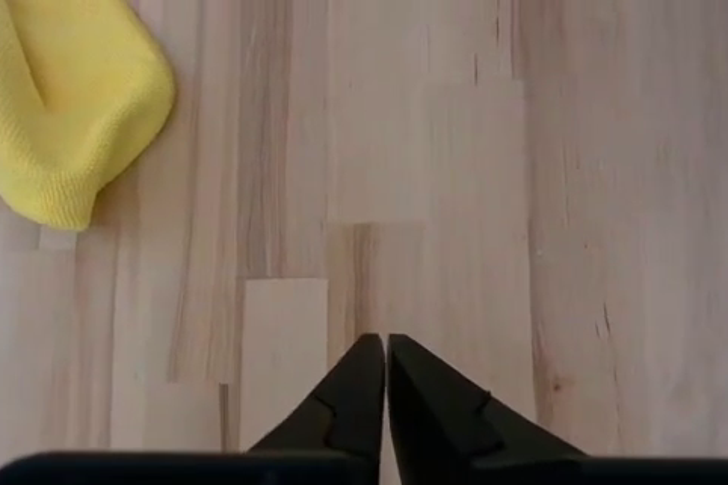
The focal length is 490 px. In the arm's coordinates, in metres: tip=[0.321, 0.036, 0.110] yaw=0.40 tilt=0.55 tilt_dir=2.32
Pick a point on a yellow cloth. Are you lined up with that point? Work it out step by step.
Yellow cloth: pixel (17, 88)
Spot straight below the gripper: (420, 360)
Offset right in the image ≈ -0.182 m
Offset up in the image ≈ 0.127 m
Image right, in the arm's axes = (cos(yaw), sin(yaw)) = (cos(0.40), sin(0.40)) = (0.921, 0.389)
Image up, in the arm's axes = (-sin(yaw), cos(yaw)) = (-0.389, 0.921)
Move = offset right · image right + offset up · image up = -0.182 · (0.921, 0.389) + 0.127 · (-0.389, 0.921) = (-0.217, 0.046) m
Goal = tip + move = (0.321, 0.036) + (-0.217, 0.046) = (0.104, 0.082) m
Distance to move = √((-0.217)² + 0.046²) = 0.222 m
Lined up (within 0.02 m)? 0.222 ≥ 0.02, so no
